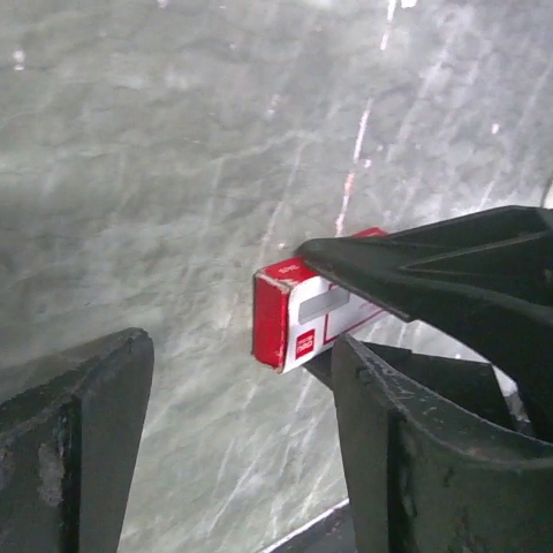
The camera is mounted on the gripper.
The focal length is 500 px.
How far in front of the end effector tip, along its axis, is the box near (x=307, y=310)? About 0.024 m.
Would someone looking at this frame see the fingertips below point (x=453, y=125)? Yes.
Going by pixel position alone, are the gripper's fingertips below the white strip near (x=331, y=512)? No.
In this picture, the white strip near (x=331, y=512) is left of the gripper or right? Going by the photo, right.
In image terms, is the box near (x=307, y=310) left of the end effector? No.
